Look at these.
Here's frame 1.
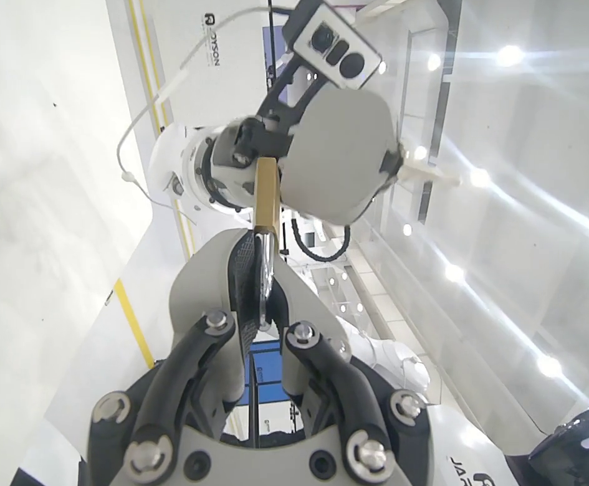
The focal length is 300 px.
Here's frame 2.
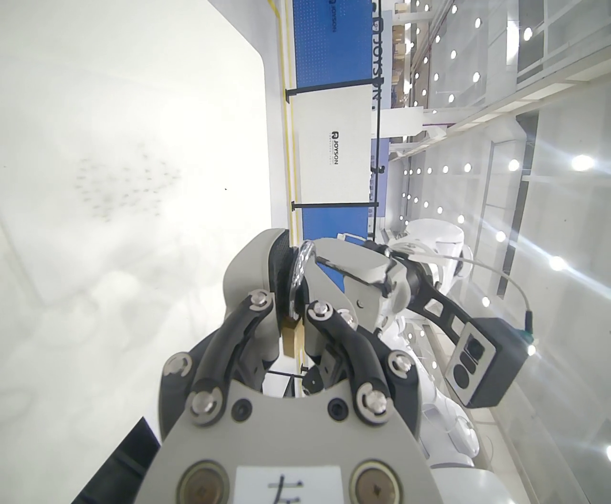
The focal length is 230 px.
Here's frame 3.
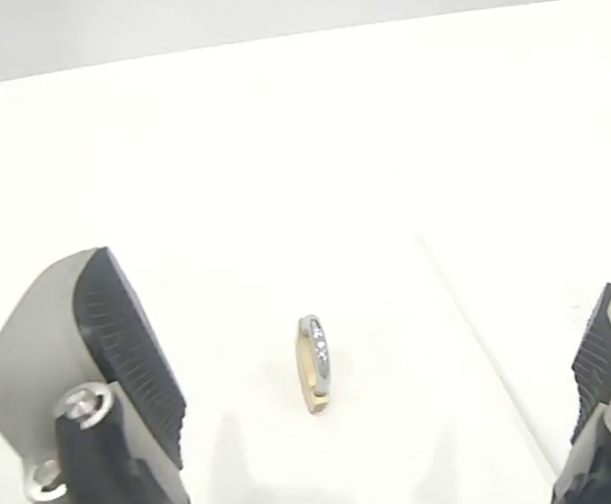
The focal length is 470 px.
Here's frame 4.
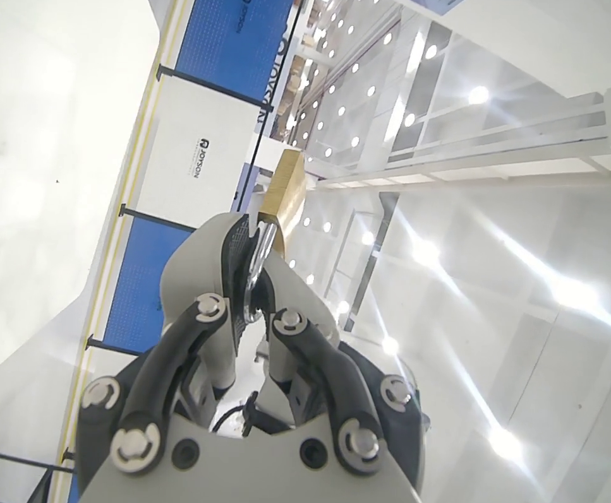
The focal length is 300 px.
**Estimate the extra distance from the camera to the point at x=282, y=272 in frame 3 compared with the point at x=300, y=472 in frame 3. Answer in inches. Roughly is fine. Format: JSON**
{"answer_in": 2}

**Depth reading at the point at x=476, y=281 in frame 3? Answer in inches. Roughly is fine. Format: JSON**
{"answer_in": 12}

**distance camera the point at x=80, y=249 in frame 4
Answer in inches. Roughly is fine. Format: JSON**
{"answer_in": 21}

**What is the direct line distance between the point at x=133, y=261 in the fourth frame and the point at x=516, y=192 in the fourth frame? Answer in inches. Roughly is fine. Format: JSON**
{"answer_in": 319}

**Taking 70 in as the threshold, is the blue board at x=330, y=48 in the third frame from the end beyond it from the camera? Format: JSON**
{"answer": true}

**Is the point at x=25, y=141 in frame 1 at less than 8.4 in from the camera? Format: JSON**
{"answer": false}

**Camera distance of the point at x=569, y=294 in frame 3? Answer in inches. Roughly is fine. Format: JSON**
{"answer_in": 12}

